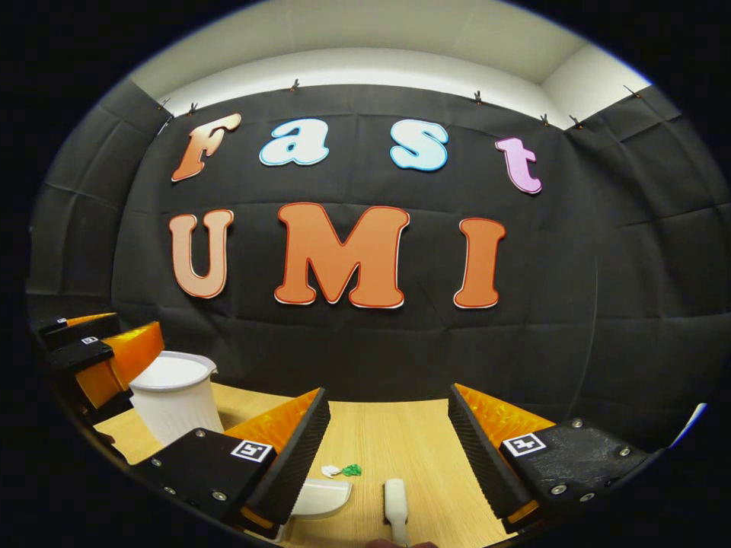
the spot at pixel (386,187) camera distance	26.8in
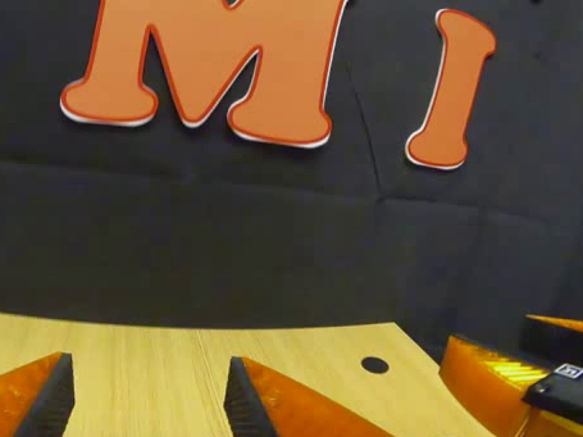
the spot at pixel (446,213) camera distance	18.7in
